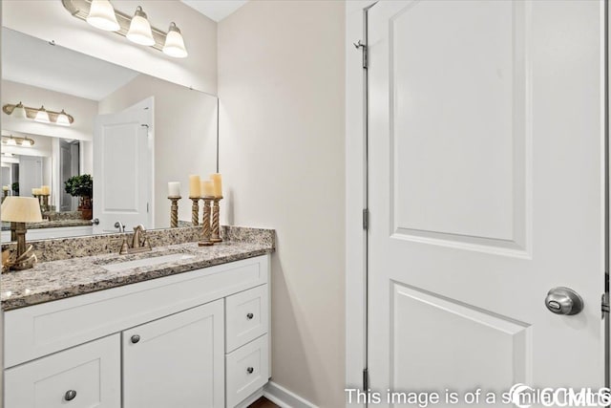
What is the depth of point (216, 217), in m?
1.944
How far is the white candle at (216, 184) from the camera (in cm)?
198.3
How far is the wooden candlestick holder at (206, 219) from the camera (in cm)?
193.8
